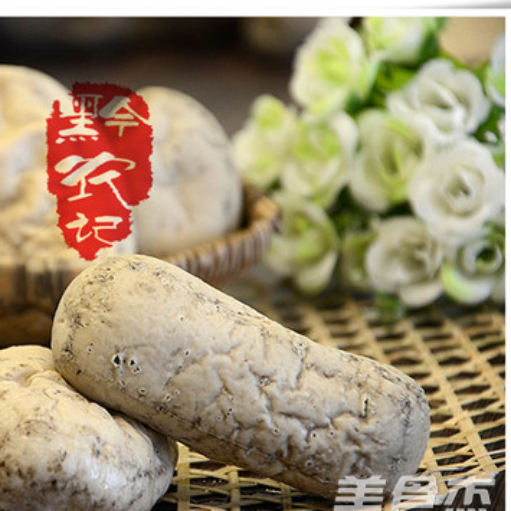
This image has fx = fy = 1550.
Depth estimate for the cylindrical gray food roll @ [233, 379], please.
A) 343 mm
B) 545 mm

B

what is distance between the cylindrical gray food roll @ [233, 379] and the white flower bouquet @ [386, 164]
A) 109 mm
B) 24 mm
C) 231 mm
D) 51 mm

C

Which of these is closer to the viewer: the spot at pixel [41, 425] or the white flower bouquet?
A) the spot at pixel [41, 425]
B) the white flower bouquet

A

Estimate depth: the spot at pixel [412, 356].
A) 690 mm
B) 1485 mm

A

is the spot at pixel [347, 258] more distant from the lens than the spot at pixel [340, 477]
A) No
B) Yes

B

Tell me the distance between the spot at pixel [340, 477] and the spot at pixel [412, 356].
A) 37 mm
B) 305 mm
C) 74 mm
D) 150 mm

D

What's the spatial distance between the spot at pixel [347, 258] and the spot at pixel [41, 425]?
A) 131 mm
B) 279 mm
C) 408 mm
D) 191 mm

B

